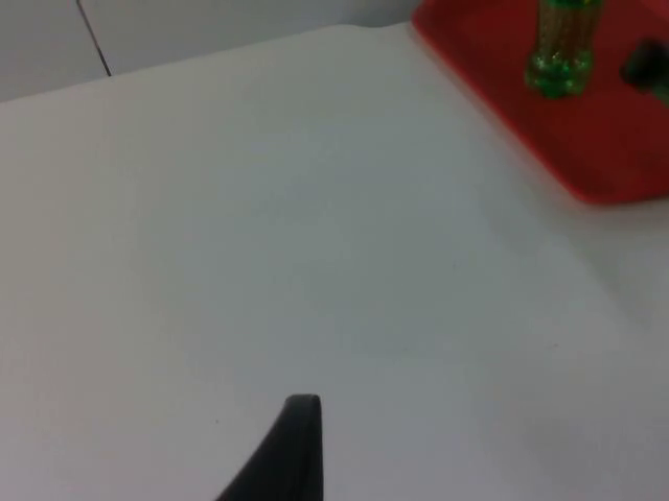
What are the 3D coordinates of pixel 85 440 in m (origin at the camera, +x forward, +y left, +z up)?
(0.436, 0.171, -0.121)

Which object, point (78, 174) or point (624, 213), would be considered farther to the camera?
point (78, 174)

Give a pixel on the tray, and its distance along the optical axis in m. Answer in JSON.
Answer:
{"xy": [584, 156], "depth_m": 0.568}

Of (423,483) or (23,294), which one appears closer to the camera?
(423,483)

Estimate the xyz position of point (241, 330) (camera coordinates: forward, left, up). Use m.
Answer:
(0.483, 0.073, -0.052)

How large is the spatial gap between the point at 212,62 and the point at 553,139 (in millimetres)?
383

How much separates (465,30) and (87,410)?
0.55m

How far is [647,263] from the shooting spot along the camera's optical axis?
1.607ft

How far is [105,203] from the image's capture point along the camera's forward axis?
59.0 cm

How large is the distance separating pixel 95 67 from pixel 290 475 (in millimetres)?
713

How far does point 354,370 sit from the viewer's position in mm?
453

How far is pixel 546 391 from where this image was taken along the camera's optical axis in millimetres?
429

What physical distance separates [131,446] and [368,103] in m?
0.40

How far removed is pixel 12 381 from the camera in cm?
47.2

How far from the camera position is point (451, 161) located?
585 mm

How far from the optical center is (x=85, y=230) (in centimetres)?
56.9

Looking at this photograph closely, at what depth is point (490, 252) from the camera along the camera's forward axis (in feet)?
1.68

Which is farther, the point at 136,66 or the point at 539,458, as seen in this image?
the point at 136,66
